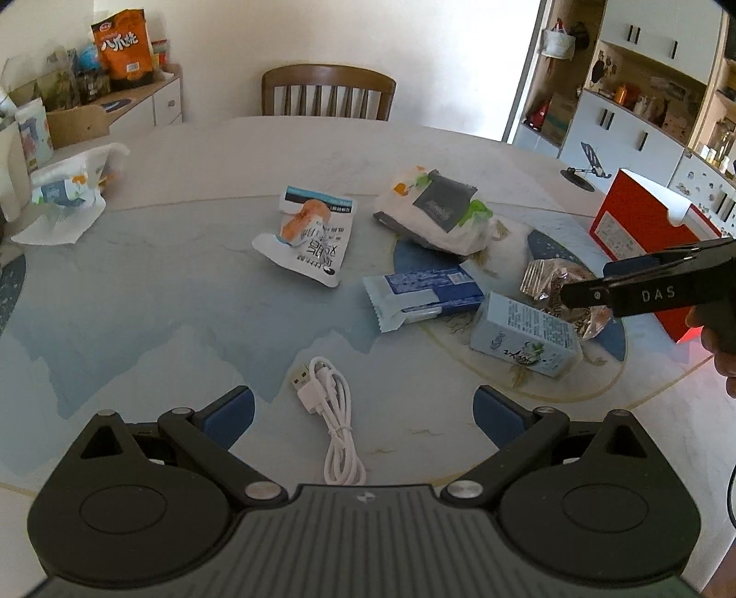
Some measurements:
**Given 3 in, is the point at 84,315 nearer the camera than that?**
No

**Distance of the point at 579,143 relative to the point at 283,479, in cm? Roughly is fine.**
270 cm

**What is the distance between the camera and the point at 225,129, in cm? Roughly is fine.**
45 cm

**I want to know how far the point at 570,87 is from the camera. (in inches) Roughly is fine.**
77 in

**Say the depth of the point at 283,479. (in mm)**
146 mm

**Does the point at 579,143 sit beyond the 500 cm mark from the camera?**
No

